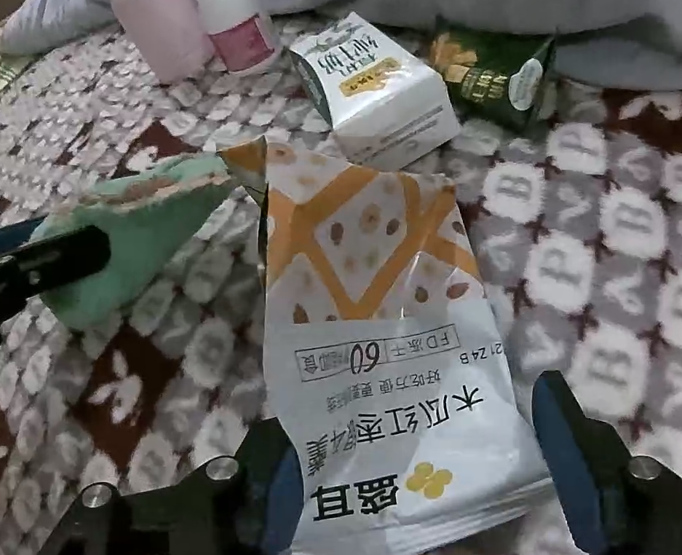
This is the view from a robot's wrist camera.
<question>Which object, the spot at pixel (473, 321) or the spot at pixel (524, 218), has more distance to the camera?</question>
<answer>the spot at pixel (524, 218)</answer>
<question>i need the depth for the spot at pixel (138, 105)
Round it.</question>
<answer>14 inches</answer>
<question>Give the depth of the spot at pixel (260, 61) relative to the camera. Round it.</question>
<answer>12 inches</answer>
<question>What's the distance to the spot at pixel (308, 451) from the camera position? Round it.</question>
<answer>5 inches</answer>
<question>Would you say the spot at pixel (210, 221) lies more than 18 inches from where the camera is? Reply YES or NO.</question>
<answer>NO</answer>
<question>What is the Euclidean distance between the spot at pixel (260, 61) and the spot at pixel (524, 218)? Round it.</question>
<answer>10 inches</answer>
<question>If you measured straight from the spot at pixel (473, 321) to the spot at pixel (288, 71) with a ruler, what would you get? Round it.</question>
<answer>10 inches</answer>
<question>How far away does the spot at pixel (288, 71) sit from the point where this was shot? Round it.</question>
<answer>12 inches</answer>
